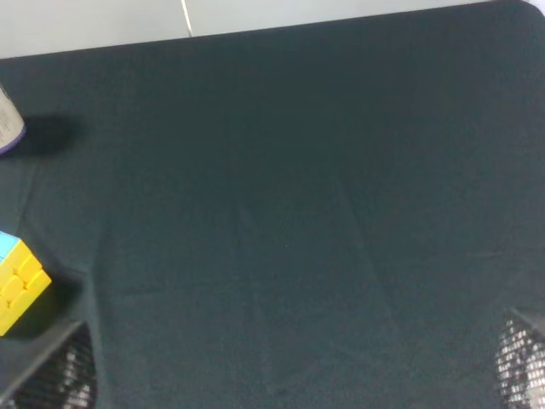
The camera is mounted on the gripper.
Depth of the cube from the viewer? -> 39 cm
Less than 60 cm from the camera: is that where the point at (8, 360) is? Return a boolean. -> True
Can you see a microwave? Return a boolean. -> False
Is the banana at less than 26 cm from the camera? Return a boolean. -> I don't see any banana in this image.
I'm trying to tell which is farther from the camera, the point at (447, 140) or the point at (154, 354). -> The point at (447, 140)
